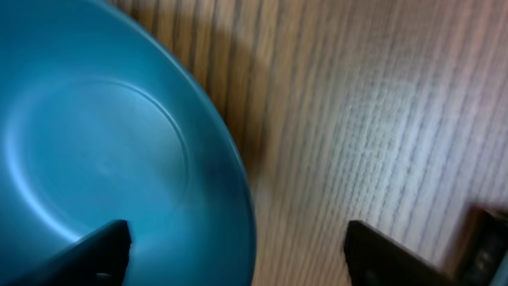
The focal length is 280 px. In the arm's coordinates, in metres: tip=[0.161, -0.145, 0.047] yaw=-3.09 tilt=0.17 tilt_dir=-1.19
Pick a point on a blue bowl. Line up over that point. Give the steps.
Blue bowl: pixel (100, 145)
Going straight down, the gripper lands at: (239, 171)
Gap right in the picture ≈ -0.076 m
Gap up in the picture ≈ 0.013 m
Picture right, in the arm's axes = (cos(yaw), sin(yaw)) = (cos(-3.09), sin(-3.09)) = (-0.999, -0.052)
Picture up, in the arm's axes = (-sin(yaw), cos(yaw)) = (0.052, -0.999)
Move = gap right × picture right + gap up × picture up = -0.076 × (-0.999, -0.052) + 0.013 × (0.052, -0.999) = (0.077, -0.009) m
New position = tip + move = (0.161, -0.145) + (0.077, -0.009) = (0.238, -0.154) m
Distance to move = √(0.077² + (-0.009)²) = 0.078 m
Lined up already (within 0.02 m)? 0.078 ≥ 0.02, so no
